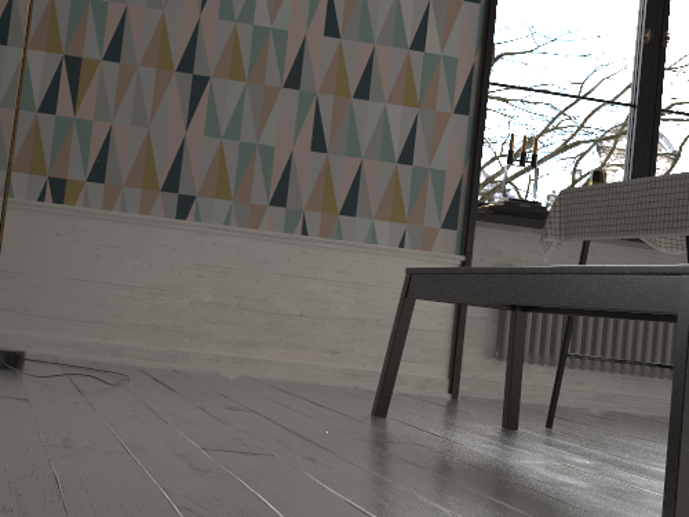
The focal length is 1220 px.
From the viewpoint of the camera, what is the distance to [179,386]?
3.92 metres

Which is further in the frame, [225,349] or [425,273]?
[225,349]

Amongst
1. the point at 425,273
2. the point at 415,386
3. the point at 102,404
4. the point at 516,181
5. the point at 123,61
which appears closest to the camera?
the point at 102,404

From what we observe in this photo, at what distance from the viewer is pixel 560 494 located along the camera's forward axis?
7.93 ft

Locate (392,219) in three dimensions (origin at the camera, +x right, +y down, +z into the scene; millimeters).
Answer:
(196, -163, 5139)

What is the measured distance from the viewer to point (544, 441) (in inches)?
141

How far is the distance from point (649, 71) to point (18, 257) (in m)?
2.98

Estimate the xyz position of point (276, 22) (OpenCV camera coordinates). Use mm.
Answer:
(-282, -975, 5003)

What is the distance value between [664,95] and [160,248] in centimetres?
3775

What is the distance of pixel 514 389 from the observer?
384cm

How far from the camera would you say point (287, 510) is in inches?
71.6

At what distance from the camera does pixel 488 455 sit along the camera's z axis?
3.00 m

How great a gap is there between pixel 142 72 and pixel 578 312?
219 cm

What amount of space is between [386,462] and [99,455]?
694 mm

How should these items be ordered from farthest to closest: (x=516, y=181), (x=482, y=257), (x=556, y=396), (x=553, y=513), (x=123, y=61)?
1. (x=516, y=181)
2. (x=482, y=257)
3. (x=123, y=61)
4. (x=556, y=396)
5. (x=553, y=513)

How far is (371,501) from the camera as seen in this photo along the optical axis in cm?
202

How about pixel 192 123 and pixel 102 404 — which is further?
pixel 192 123

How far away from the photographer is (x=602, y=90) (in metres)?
39.9

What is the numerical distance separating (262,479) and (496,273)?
1.16 m

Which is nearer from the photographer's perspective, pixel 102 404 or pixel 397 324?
pixel 102 404

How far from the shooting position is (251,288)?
496 cm

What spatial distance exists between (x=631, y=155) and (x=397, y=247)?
1.28 metres

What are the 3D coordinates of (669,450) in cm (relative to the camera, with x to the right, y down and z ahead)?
(57, 33, 223)
